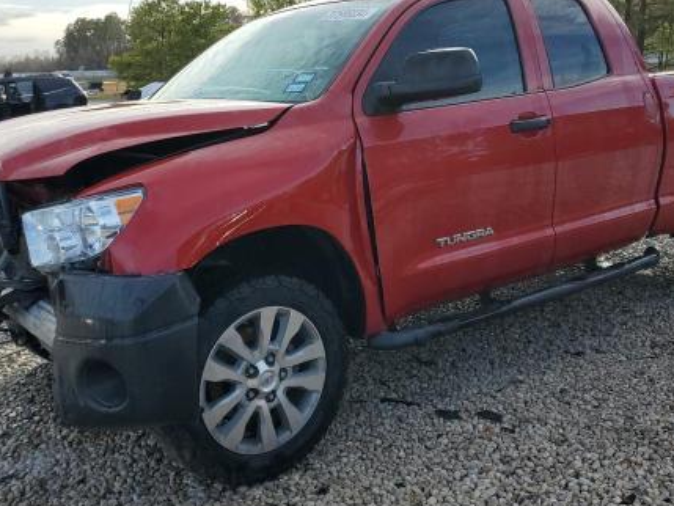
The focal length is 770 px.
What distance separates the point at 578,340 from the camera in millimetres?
4426

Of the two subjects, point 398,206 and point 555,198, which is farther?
point 555,198

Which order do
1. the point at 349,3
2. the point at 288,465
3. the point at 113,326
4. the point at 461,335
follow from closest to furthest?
the point at 113,326 < the point at 288,465 < the point at 349,3 < the point at 461,335

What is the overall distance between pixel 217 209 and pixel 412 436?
137 cm

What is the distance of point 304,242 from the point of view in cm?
316

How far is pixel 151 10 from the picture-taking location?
3636 cm

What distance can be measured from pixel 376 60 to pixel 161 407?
5.44ft

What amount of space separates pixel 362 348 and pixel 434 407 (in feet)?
3.00

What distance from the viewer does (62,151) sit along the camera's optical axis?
8.91 feet

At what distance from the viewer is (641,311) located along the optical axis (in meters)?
4.86

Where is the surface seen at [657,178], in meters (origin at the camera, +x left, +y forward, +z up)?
(-1.84, 4.37, 0.43)

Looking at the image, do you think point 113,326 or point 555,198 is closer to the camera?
point 113,326

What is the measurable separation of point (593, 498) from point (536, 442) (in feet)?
1.46

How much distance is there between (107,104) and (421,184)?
1.52 meters

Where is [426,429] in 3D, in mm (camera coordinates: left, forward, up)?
(-398, 3442, -782)

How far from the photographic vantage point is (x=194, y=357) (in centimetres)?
271

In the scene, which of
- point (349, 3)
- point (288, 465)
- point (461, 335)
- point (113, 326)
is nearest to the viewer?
point (113, 326)

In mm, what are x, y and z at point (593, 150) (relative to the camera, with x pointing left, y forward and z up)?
(-1335, 3964, 536)

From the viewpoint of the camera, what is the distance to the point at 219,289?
9.64 ft

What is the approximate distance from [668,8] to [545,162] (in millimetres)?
31758

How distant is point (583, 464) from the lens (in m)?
3.09

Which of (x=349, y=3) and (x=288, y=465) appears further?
(x=349, y=3)

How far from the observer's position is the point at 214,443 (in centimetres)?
289
